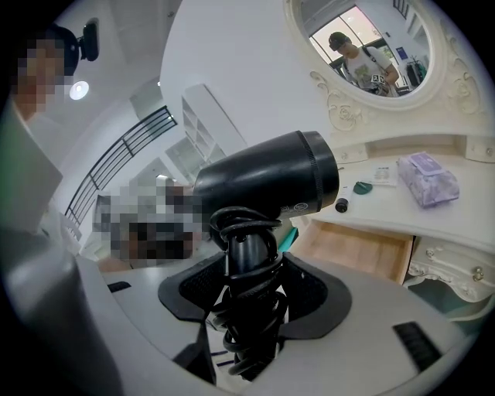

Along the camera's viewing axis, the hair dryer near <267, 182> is 8.0 cm out.
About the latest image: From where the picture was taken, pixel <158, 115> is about 222.5 cm away.
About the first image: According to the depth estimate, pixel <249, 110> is 80.3 cm from the camera.
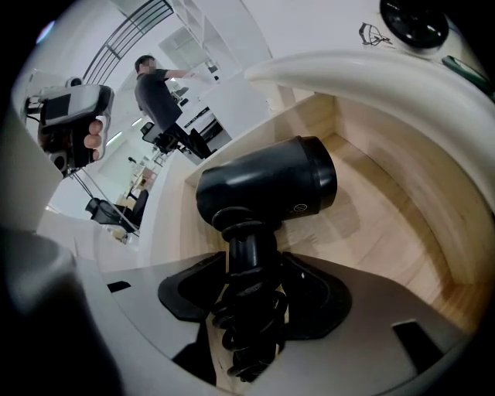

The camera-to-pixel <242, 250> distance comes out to 8.5 cm.
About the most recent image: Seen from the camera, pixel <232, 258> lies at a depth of 8.8 cm.
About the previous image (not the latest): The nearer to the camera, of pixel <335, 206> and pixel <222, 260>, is pixel <222, 260>.
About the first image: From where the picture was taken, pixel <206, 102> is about 94.5 cm away.
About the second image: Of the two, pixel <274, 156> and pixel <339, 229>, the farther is pixel <339, 229>.
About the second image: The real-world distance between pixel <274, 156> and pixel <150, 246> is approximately 12.6 cm.
